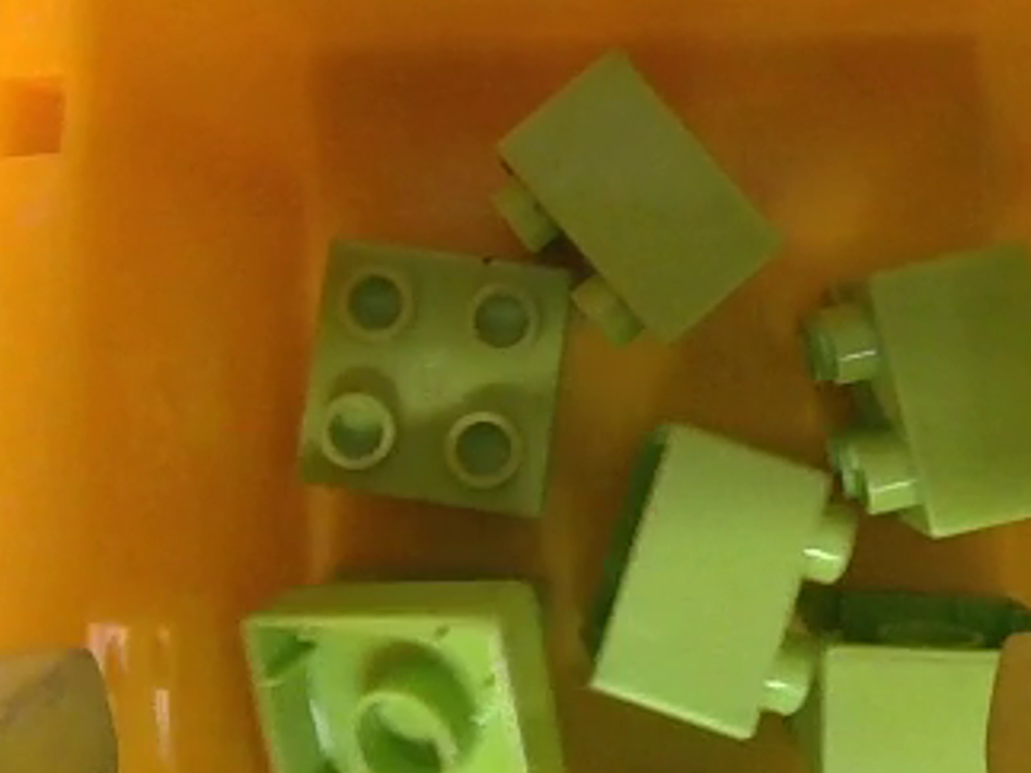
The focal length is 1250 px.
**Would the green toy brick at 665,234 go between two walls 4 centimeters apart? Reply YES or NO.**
YES

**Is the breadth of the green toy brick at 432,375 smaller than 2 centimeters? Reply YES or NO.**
NO

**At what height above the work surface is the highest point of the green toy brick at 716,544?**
roughly 3.6 centimeters

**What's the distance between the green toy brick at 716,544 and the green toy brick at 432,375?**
roughly 4.1 centimeters

